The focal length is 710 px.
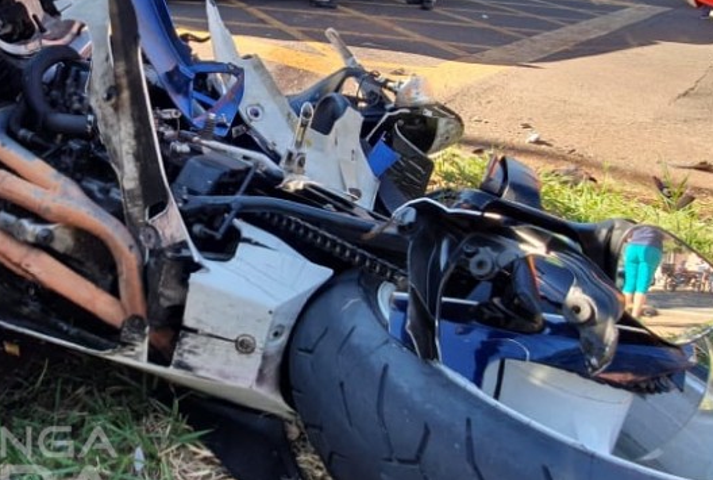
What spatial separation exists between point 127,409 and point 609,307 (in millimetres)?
1036

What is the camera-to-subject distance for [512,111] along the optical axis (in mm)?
4669

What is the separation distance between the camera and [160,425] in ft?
5.18

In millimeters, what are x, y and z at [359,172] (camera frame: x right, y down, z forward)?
(0, -211, 2231)

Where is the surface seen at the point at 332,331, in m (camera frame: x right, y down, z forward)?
(-0.05, 0.17, 1.34)

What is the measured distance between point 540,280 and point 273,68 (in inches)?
150

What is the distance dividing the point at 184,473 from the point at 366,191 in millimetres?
1063

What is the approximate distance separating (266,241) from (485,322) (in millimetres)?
459

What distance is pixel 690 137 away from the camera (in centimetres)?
455

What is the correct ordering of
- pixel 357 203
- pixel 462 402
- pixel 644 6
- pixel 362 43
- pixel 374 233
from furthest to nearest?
pixel 644 6
pixel 362 43
pixel 357 203
pixel 374 233
pixel 462 402

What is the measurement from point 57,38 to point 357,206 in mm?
1023

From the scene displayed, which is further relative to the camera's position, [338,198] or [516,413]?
[338,198]

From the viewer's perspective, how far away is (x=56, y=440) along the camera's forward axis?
1488mm

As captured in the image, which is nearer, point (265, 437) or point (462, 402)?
point (462, 402)

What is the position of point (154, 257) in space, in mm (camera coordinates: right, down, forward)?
(-397, 35, 1343)

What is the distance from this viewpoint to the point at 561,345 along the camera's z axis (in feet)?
4.62

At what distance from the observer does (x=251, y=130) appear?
2.00 m

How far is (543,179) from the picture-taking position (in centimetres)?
345

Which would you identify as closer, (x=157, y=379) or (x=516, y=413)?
(x=516, y=413)

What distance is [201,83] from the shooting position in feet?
7.47

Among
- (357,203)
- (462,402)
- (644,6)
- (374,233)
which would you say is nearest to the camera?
(462,402)

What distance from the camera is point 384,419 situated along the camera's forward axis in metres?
1.23

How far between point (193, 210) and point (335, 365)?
18.1 inches
